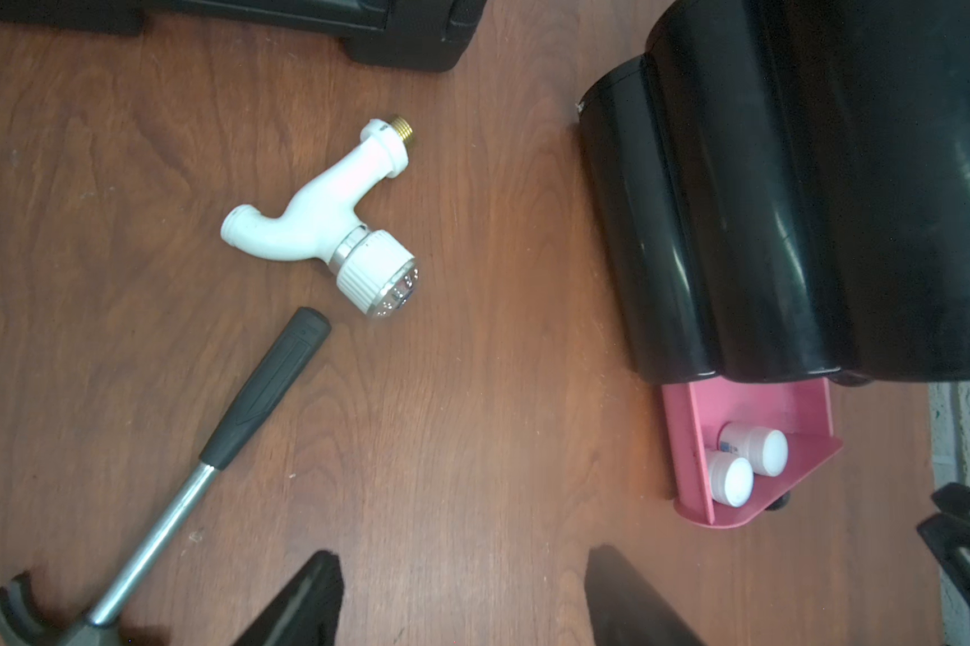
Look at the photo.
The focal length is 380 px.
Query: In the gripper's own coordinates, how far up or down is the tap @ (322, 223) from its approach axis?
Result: 5.5 centimeters up.
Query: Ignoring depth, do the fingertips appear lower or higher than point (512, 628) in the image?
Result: Higher.
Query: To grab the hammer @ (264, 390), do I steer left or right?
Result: Left.
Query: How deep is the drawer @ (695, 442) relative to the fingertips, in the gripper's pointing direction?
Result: 14.0 centimeters.
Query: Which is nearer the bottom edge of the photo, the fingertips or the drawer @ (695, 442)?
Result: The fingertips.
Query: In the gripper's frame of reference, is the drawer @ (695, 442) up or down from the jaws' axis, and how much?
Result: 8.5 centimeters down.
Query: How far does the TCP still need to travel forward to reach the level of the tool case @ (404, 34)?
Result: 18.1 centimeters.
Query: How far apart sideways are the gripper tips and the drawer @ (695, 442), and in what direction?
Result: 15.6 centimeters to the right.
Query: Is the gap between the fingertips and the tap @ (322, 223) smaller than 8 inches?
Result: Yes.
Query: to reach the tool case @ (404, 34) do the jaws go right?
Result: No.
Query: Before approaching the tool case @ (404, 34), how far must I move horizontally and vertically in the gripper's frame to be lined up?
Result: 3.3 centimeters to the left, then 13.5 centimeters up.
